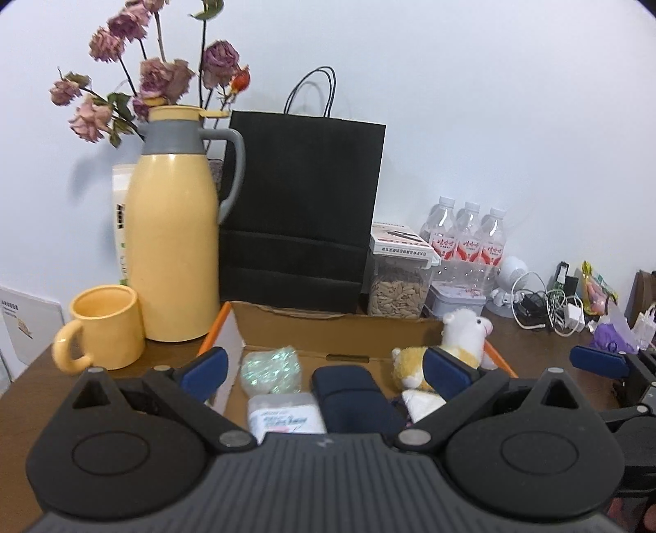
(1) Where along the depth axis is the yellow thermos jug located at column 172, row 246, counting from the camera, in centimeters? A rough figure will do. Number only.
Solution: 34
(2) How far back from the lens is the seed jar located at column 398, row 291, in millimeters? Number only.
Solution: 513
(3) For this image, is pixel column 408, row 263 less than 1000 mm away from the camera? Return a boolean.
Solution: True
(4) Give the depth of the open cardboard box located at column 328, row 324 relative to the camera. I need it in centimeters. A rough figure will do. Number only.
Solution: 39
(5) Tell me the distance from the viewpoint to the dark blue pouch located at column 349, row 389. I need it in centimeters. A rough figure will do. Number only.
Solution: 30
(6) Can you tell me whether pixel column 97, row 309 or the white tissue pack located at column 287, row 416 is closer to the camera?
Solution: white tissue pack located at column 287, row 416
